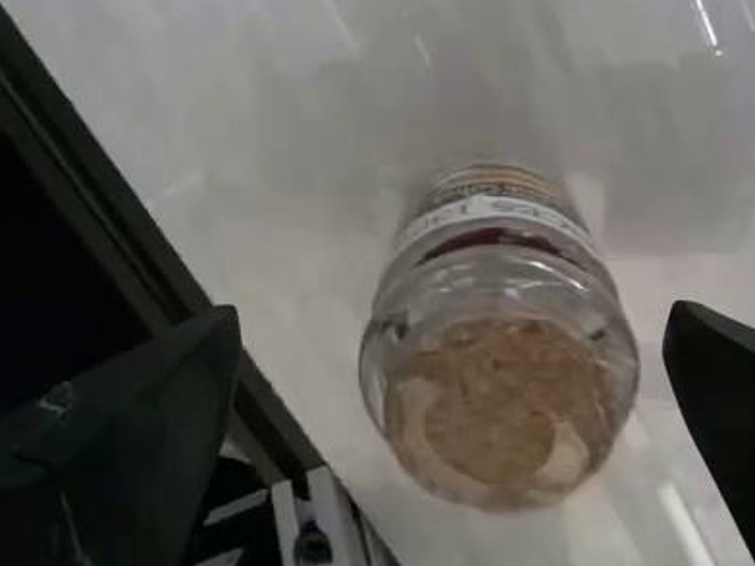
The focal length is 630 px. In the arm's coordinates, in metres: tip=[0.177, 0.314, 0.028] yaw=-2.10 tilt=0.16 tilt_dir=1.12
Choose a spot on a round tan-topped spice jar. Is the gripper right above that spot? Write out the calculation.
Round tan-topped spice jar: at (497, 359)
Going straight down, the gripper lands at: (465, 336)
Error right in the picture ≈ 0.006 m
Error up in the picture ≈ 0.013 m, after correcting for the viewing angle (in raw pixels, the point is below the landing spot)
Picture right, in the arm's axes = (cos(yaw), sin(yaw)) = (cos(-2.10), sin(-2.10)) = (-0.505, -0.863)
Picture up, in the arm's axes = (-sin(yaw), cos(yaw)) = (0.863, -0.505)
Move = error right × picture right + error up × picture up = 0.006 × (-0.505, -0.863) + 0.013 × (0.863, -0.505) = (0.008, -0.012) m
New position = tip + move = (0.177, 0.314) + (0.008, -0.012) = (0.185, 0.302) m
Length of the move = √(0.008² + (-0.012)²) = 0.014 m
Lined up (within 0.02 m)? 0.014 < 0.02, so yes
